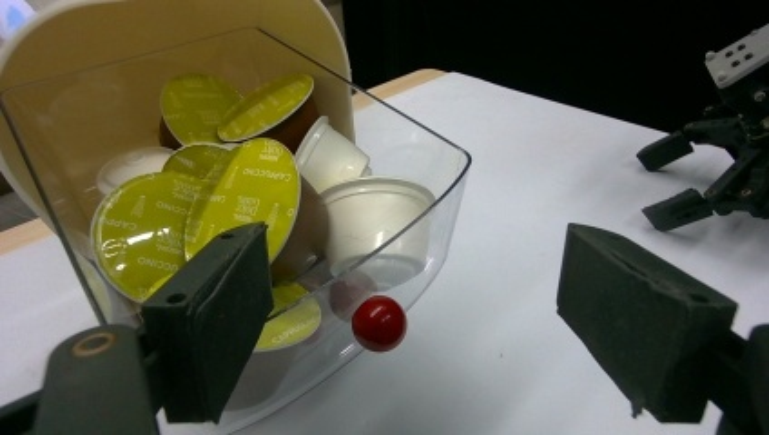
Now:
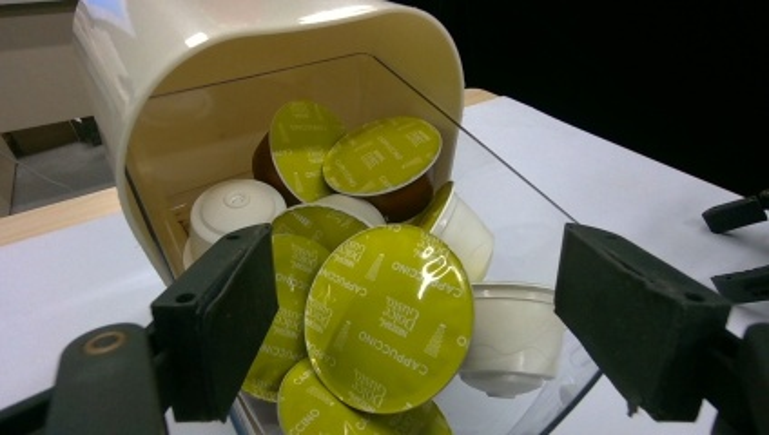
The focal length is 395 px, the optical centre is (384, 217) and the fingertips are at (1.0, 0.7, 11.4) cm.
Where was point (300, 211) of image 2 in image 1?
[181, 153]
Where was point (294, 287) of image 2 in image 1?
[177, 213]
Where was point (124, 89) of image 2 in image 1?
out of view
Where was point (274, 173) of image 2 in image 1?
[169, 134]
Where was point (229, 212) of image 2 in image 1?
[128, 170]
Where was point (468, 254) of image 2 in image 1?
[339, 170]
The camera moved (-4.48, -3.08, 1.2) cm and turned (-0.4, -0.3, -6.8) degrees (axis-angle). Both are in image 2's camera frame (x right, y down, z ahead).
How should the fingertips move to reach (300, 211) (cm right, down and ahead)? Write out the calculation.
Same point in image 1: (181, 153)
Lens distortion: small
Without the rotation = (181, 153) rotated by (0.4, 0.3, 6.8) degrees = (192, 127)
Disparity in x = 192 − 300 = -108 px
Pixels from centre = 192 − 384 = -192 px
Depth = (focal length × move right − pixels from centre × move ahead) / disparity = (395 × (-4.48) − (-192) × 1.2) / (-108) = (-1769.6 − (-230.4)) / (-108) = -1539.2 / (-108) = 14.3 cm
Right of the camera = (x − centre x) × depth / focal length = (300 − 384) × 14.3 / 395 = -3.0 cm
Down from the camera = (y − centre y) × depth / focal length = (211 − 217) × 14.3 / 395 = -0.2 cm
From the fingertips = (right, down, depth) − fingertips = (-3.0, -0.2, 14.3) − (1.0, 0.7, 11.4) = (-4.0, -0.9, 2.9) cm
Would closing now pinch that exact spot? no
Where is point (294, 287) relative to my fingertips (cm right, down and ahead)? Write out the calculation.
Same point in image 1: (177, 213)
Lens distortion: small
Without the rotation = (177, 213) rotated by (0.4, 0.3, 6.8) degrees = (182, 186)
Disparity in x = 182 − 294 = -112 px
Pixels from centre = 182 − 384 = -202 px
Depth = (focal length × move right − pixels from centre × move ahead) / disparity = (395 × (-4.48) − (-202) × 1.2) / (-112) = (-1769.6 − (-242.4)) / (-112) = -1527.2 / (-112) = 13.6 cm
Right of the camera = (x − centre x) × depth / focal length = (294 − 384) × 13.6 / 395 = -3.1 cm
Down from the camera = (y − centre y) × depth / focal length = (287 − 217) × 13.6 / 395 = 2.4 cm
From the fingertips = (right, down, depth) − fingertips = (-3.1, 2.4, 13.6) − (1.0, 0.7, 11.4) = (-4.1, 1.7, 2.2) cm
Would closing now pinch that exact spot? no
